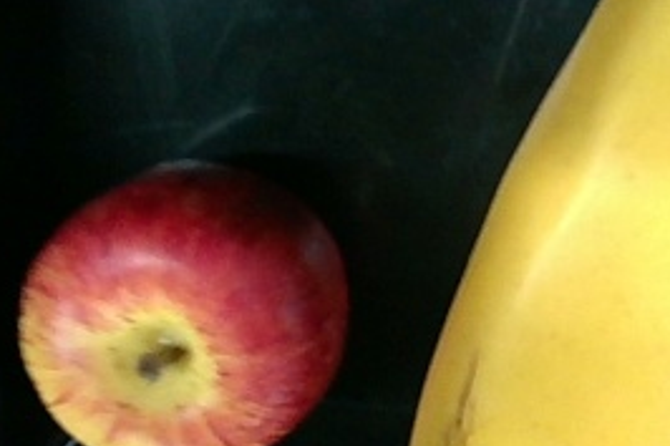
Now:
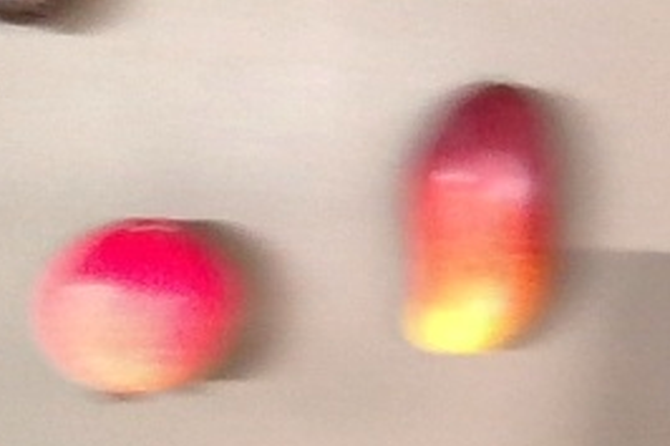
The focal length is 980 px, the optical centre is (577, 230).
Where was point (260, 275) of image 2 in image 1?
out of view
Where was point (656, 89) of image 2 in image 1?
out of view
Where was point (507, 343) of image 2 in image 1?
out of view
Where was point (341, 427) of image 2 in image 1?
out of view
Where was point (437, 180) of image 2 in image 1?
out of view
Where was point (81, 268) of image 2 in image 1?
out of view
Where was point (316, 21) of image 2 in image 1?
out of view
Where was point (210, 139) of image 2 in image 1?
out of view
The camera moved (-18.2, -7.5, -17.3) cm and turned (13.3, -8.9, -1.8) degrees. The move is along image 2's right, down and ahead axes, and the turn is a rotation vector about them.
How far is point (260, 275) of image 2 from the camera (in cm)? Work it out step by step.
Same point in image 1: out of view, so can't triangulate
Estimated depth: about 48.0 cm
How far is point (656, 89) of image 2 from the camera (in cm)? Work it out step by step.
Same point in image 1: out of view, so can't triangulate
Estimated depth: about 44.9 cm
